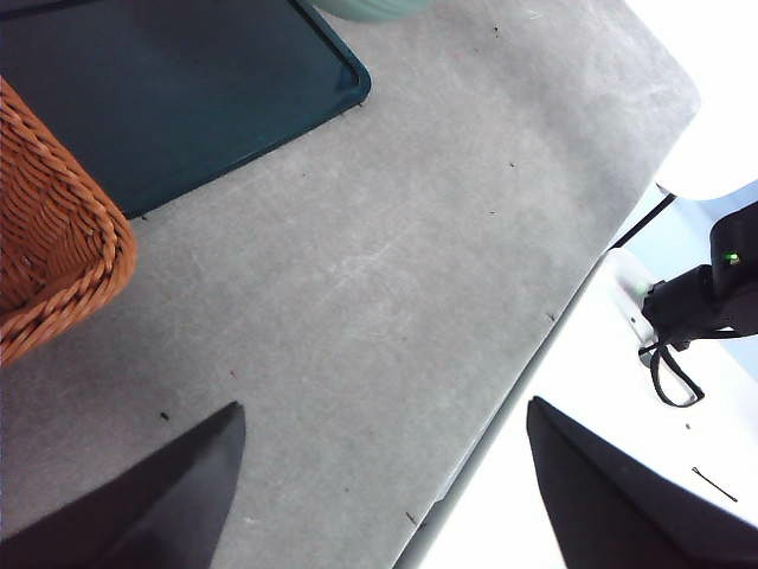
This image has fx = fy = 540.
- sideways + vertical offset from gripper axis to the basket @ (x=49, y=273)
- 17.5 centimeters to the left, 2.0 centimeters down
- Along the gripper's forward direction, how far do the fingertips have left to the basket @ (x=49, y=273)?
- 15.7 centimeters
